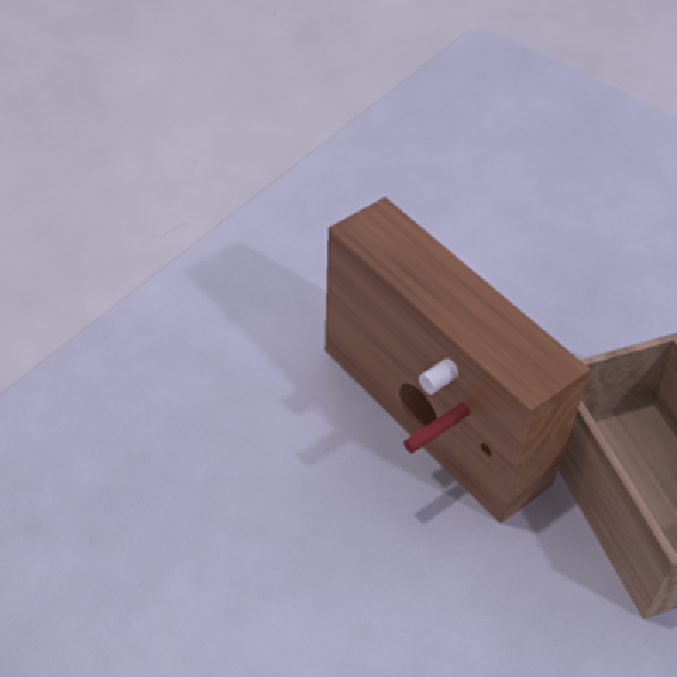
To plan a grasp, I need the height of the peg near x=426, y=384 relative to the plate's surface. 11 millimetres
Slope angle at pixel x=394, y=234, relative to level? 0 degrees
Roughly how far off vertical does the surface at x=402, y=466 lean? 90 degrees
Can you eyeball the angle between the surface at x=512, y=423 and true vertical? 0 degrees
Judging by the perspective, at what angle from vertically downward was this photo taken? 40 degrees
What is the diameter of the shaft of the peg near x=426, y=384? 7 millimetres
